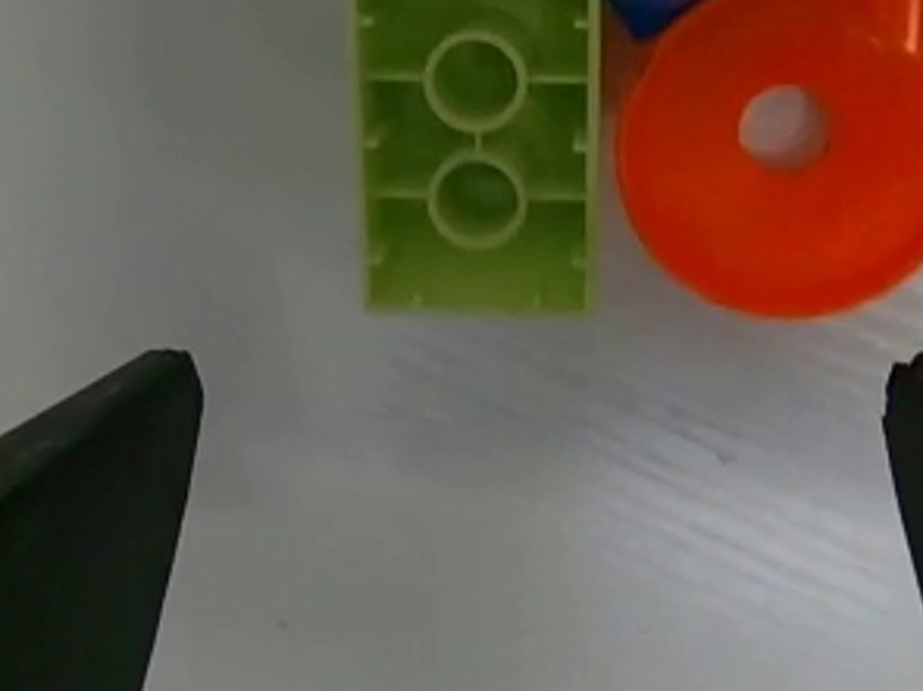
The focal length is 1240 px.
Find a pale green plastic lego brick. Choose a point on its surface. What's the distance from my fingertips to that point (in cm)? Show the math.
Where the fingertips would meet: pixel (537, 378), depth ≈ 14.9 cm
Pale green plastic lego brick: pixel (480, 42), depth ≈ 16.0 cm
Forward = object depth − fingertip depth = 16.0 − 14.9 = 1.1 cm
Right of the fingertips ≈ -0.8 cm
Down from the fingertips ≈ -4.2 cm
Distance = √(forward² + right² + down²) = √(1.1² + (-0.8)² + (-4.2)²) = 4.4 cm
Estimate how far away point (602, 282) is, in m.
0.19
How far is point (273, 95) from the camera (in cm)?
18.1
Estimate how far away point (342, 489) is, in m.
0.20
